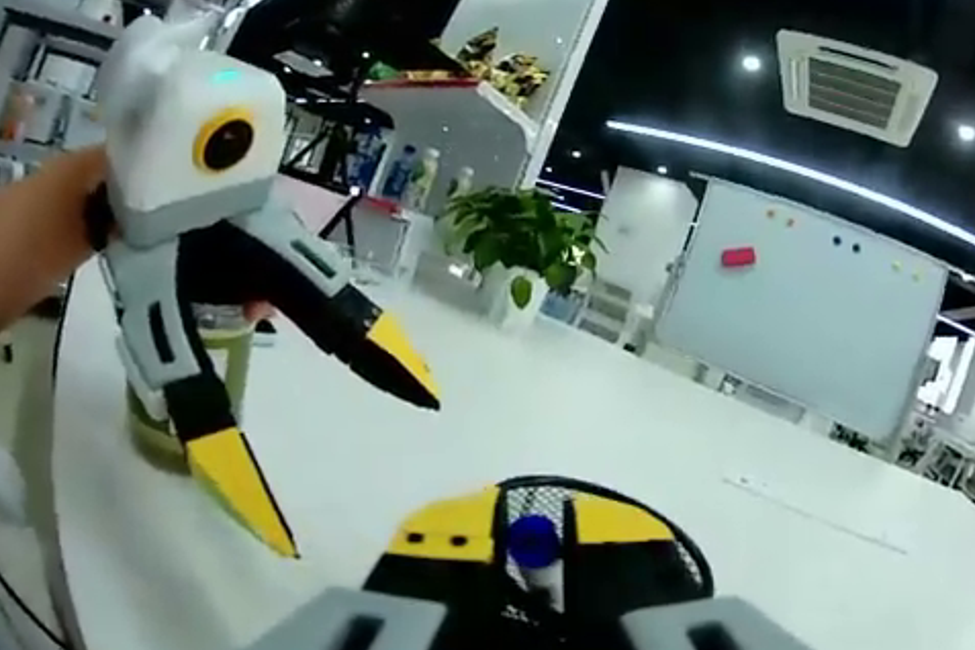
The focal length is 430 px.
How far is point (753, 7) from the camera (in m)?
2.178
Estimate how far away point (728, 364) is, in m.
1.263
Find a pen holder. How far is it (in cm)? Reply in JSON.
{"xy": [225, 334], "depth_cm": 17.4}
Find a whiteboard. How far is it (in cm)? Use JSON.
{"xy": [820, 323], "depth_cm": 112.1}
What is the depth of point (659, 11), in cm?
267.4
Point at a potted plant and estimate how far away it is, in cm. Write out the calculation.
Location: (526, 246)
Edges: (476, 269), (579, 215)
Span in the image = sqrt((579 - 476)**2 + (269 - 215)**2) = 116 px
True span ~ 26.1 cm
Distance from the camera = focal length * true span / span in the image = 430 * 26.1 / 116 = 96.8 cm
